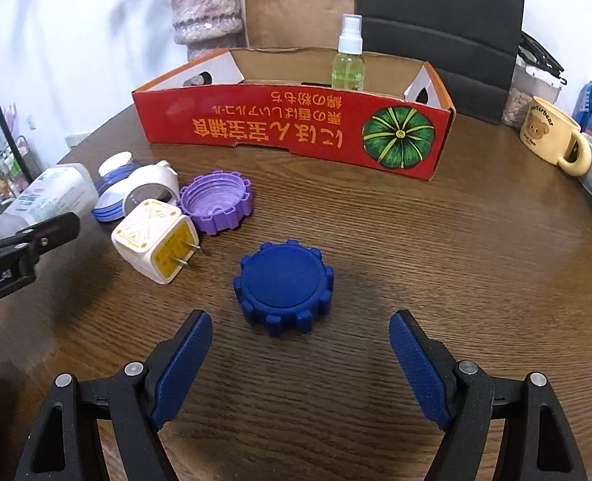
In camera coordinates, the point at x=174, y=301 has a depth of 14.9 centimeters.
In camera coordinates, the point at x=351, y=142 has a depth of 21.4 centimeters.
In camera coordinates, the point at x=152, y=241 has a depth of 13.8 centimeters.
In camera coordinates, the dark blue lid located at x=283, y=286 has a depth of 13.5 centimeters.
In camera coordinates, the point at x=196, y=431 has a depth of 10.1 centimeters.
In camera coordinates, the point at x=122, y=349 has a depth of 12.7 centimeters.
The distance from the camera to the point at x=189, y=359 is 8.7 centimeters.
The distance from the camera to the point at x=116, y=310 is 14.3 centimeters.
